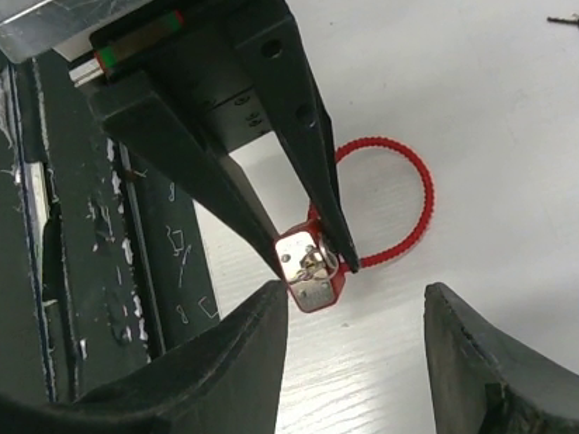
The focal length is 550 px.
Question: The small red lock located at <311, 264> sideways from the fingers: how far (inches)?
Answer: 0.7 inches left

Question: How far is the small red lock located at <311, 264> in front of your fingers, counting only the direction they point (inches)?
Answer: 1.7 inches

